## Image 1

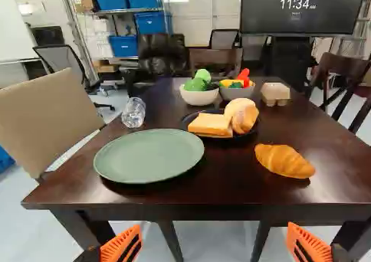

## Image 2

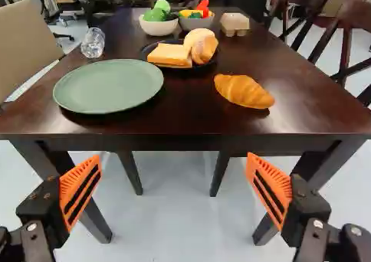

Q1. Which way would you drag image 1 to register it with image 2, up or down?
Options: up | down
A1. up

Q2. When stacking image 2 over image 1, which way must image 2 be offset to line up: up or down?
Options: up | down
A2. down

